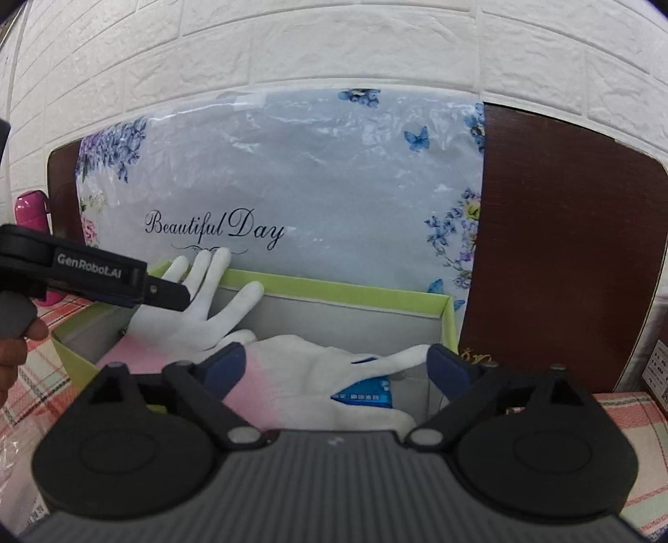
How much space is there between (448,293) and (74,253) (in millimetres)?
248

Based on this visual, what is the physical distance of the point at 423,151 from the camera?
20.7 cm

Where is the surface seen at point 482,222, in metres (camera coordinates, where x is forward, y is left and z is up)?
(0.213, -0.110, 0.037)

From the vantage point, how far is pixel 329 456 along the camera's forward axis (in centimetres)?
5.1

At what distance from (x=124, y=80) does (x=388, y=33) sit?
32.4cm

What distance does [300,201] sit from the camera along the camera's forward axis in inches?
9.58

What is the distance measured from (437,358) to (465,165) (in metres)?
0.15

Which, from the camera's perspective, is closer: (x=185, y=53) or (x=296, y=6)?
(x=296, y=6)

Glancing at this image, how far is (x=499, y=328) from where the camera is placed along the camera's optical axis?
0.24 m

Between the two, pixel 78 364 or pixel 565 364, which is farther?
pixel 565 364

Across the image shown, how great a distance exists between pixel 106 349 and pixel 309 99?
0.27 meters

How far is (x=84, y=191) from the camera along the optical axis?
0.31 metres

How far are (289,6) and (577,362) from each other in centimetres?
43.1

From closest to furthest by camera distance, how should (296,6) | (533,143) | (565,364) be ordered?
(533,143)
(296,6)
(565,364)

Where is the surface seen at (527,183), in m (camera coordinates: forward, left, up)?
(0.193, -0.144, 0.066)

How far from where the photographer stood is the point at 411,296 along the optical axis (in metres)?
0.24

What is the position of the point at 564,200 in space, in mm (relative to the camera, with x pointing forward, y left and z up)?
(187, -177, 55)

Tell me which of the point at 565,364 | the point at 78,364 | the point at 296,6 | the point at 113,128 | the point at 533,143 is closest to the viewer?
the point at 78,364

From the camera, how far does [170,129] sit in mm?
251

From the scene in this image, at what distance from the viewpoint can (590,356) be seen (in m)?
0.22

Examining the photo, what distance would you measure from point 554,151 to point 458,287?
13.5 cm

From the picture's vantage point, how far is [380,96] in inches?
7.96

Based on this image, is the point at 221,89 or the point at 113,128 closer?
the point at 221,89
